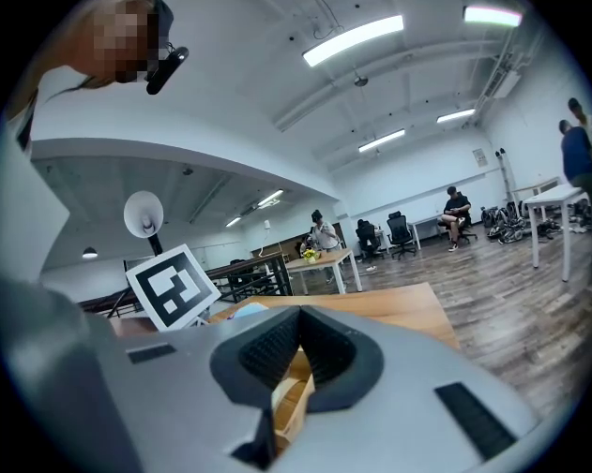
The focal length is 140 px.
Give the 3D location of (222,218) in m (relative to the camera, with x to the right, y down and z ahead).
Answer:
(-3.426, -0.832, 6.208)

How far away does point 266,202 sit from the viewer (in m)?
5.11

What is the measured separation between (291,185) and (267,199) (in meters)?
2.34

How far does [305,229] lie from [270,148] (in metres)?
3.94

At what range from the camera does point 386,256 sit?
3.73 metres

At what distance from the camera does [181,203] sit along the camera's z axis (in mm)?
4315

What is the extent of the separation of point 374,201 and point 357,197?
592 mm

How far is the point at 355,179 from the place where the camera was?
4.48 m

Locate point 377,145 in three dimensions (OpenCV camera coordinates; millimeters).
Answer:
(2408, -2697, 3429)

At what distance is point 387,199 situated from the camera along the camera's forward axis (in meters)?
4.04

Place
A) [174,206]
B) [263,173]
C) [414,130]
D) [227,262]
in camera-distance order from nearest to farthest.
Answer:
1. [263,173]
2. [414,130]
3. [174,206]
4. [227,262]

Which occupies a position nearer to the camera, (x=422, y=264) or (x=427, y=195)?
(x=422, y=264)

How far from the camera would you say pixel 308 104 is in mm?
2098

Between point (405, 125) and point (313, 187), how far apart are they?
3334mm

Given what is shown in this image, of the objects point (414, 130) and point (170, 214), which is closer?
point (414, 130)

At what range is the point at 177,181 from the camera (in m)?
3.18

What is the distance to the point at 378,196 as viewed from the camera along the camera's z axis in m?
4.18

